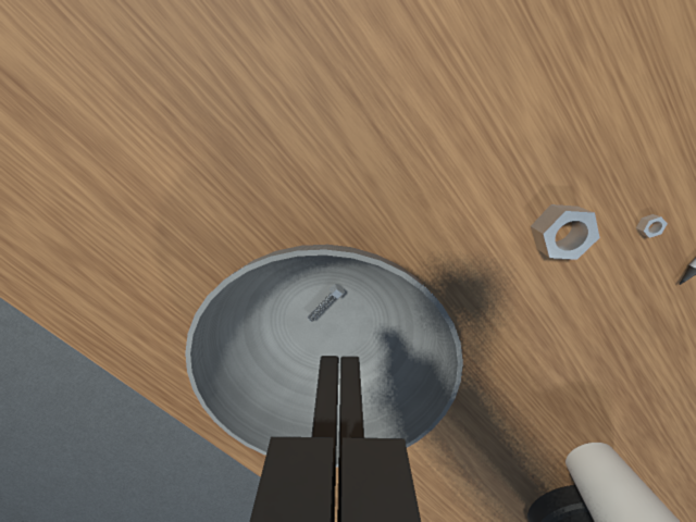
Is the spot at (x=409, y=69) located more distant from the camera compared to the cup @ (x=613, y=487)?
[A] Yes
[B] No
[B]
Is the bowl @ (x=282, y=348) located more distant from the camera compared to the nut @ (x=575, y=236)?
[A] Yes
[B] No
[A]
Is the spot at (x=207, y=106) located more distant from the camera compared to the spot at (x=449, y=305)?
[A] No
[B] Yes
[A]
